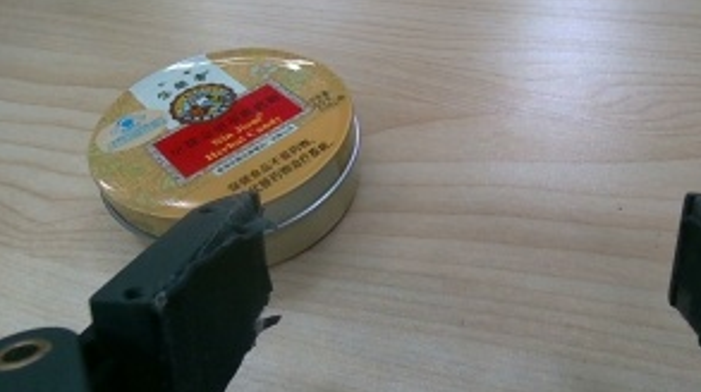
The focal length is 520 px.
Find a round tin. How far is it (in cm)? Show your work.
Location: (235, 123)
Opposite edges: (103, 117), (355, 176)
Apparent size = sqrt((355 - 103)^2 + (176 - 117)^2) = 259 px
Actual size ≈ 7.1 cm
Depth = focal length * actual size / apparent size = 520 * 7.1 / 259 = 14.3 cm
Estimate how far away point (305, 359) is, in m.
0.121
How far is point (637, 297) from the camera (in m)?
0.132
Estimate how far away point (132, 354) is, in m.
0.063
